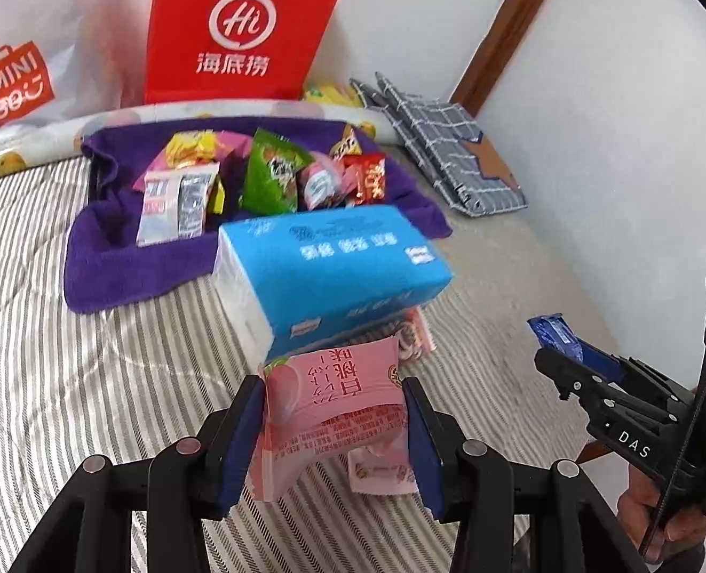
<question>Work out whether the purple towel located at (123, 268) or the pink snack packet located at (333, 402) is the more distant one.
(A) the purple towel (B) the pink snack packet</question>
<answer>A</answer>
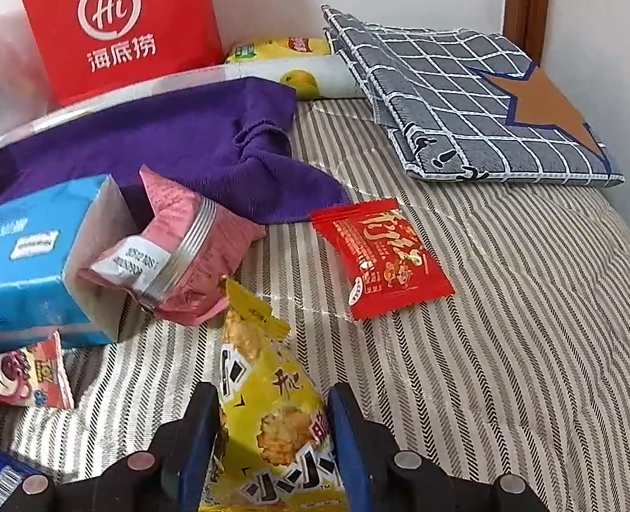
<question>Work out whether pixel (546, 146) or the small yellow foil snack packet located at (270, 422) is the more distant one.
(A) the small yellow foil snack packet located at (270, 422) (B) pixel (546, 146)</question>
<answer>B</answer>
